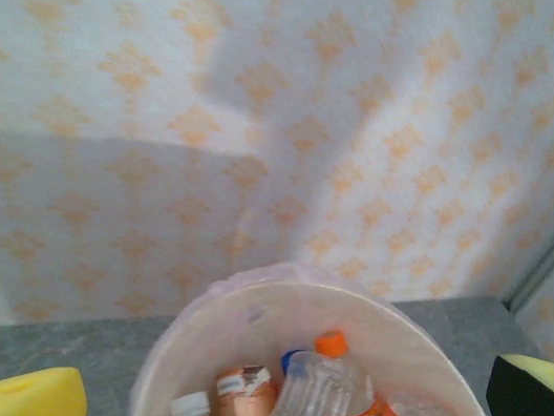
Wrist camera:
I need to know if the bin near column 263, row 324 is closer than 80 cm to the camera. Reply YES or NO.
YES.
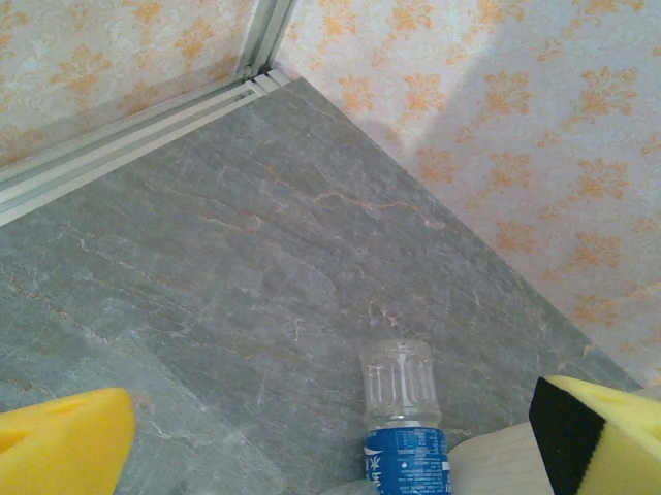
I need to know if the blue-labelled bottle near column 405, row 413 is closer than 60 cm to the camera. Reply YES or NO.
YES.
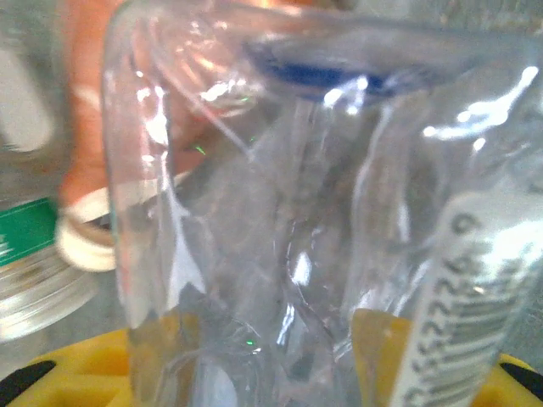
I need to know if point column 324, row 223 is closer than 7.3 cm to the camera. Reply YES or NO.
NO.
